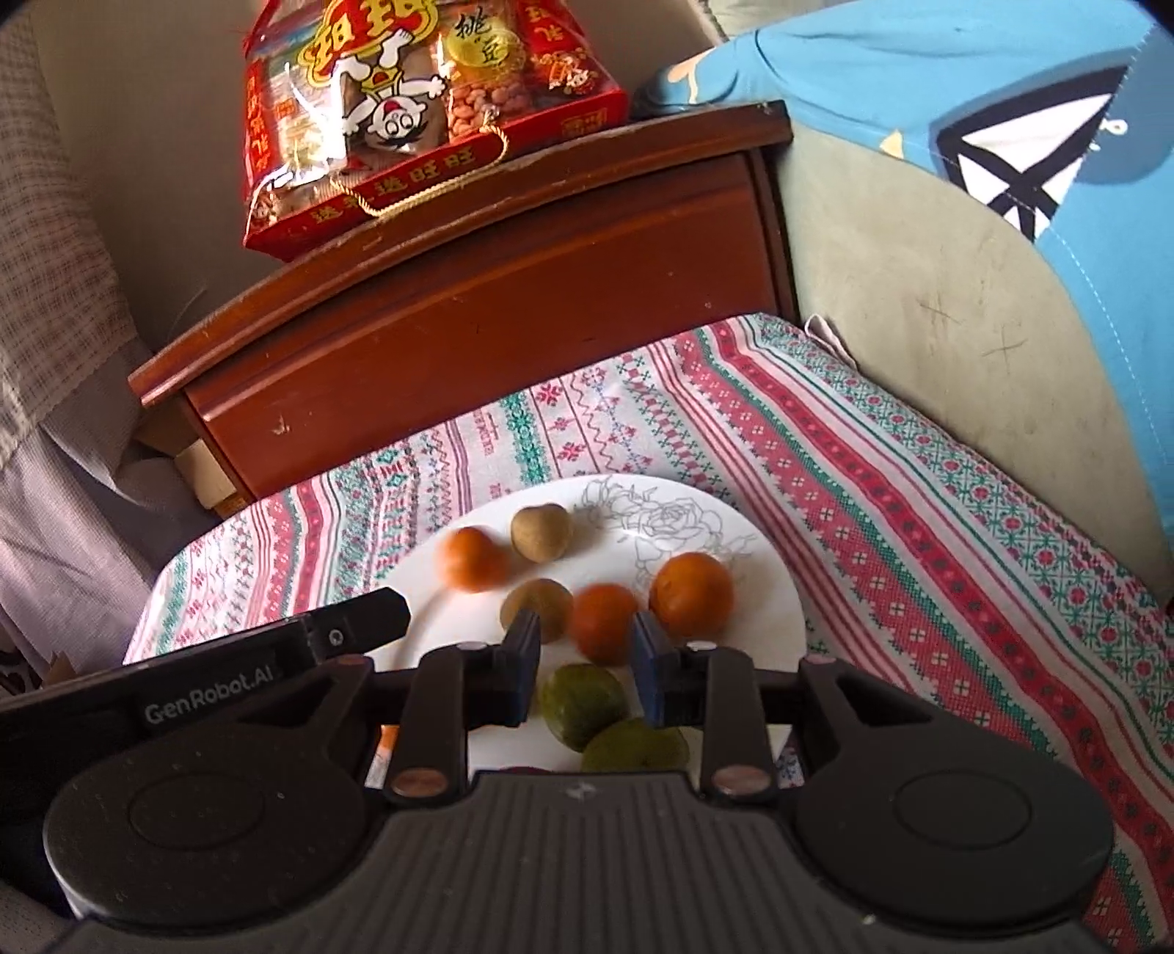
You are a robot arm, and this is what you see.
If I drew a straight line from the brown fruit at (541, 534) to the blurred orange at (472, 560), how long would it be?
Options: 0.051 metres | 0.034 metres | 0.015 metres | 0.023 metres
0.034 metres
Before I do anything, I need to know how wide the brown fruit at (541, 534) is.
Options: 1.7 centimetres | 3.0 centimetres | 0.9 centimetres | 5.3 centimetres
3.0 centimetres
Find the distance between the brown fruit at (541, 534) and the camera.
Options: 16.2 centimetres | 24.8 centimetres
24.8 centimetres
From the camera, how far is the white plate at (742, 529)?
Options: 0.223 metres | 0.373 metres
0.223 metres
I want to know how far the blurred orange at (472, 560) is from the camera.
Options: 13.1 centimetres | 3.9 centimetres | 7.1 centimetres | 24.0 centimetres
24.0 centimetres
